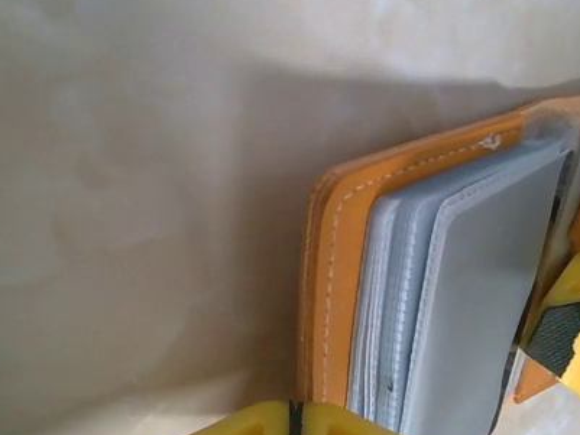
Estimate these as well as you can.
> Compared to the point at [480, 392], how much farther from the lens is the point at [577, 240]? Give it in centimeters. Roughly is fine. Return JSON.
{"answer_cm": 2}
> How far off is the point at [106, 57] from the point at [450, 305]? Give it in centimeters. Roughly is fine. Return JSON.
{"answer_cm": 7}
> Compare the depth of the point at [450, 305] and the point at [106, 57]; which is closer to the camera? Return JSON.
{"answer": "point at [106, 57]"}
